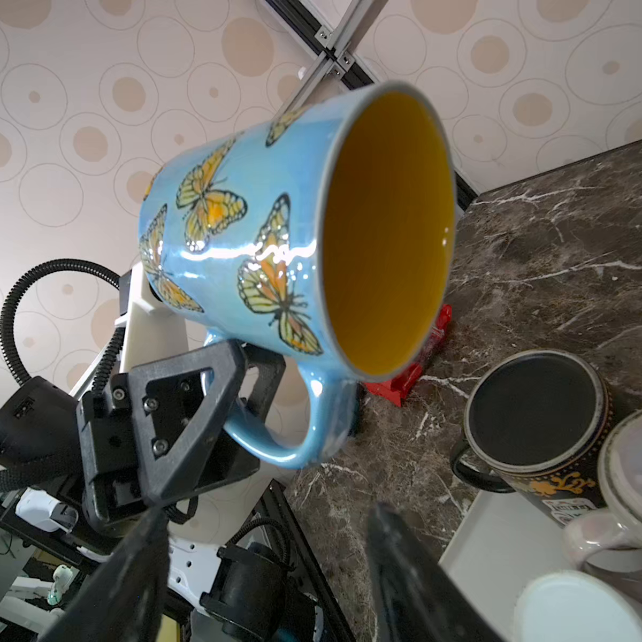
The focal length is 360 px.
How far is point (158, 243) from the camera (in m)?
0.131
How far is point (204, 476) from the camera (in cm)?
19.0
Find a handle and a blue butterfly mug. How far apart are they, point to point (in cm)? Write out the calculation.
Handle: at (464, 473), depth ≈ 39.1 cm
Blue butterfly mug: at (296, 230), depth ≈ 8.8 cm
Gap in the image plane ≈ 27.3 cm
Depth gap = 39.1 - 8.8 = 30.3 cm
Straight-line distance = sqrt(gap in the image plane^2 + depth gap^2) = sqrt(27.3^2 + 30.3^2) = 40.8 cm
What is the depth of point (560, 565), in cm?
29.5
